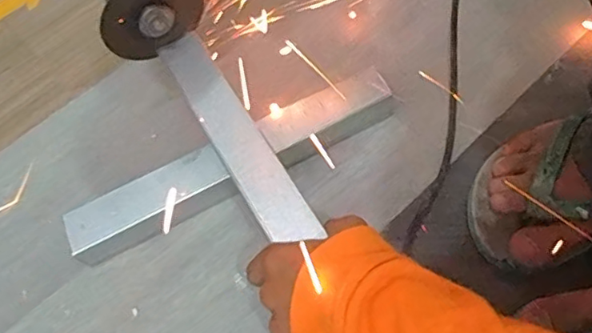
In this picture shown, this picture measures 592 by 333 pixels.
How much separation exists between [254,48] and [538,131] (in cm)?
27.8

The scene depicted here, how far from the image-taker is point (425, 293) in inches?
11.88

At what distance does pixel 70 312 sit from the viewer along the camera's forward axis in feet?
1.549

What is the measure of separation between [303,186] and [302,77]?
0.390 feet

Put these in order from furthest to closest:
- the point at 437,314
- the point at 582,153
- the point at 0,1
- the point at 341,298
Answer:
1. the point at 0,1
2. the point at 582,153
3. the point at 341,298
4. the point at 437,314

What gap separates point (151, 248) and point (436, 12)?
370 mm

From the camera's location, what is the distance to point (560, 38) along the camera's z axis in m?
0.555

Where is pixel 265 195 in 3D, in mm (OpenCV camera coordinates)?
(-22, 21, 417)

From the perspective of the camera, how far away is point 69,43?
59.4cm

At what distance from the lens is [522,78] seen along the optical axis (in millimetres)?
540

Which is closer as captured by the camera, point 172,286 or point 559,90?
point 172,286

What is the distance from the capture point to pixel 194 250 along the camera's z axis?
1.594 feet

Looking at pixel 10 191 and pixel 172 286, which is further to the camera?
pixel 10 191

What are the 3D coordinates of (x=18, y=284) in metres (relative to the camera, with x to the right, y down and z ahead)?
(-0.231, 0.098, 0.484)

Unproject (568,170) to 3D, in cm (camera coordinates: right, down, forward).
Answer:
(21.4, 0.3, 43.6)

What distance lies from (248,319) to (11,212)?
0.773 feet

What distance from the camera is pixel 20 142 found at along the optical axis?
0.549 metres

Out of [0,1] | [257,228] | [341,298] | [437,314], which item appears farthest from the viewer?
[0,1]

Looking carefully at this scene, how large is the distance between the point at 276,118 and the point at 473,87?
0.196m

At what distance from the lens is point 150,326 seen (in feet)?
1.515

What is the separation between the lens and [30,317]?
0.472 m

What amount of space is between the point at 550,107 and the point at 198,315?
36.5 centimetres
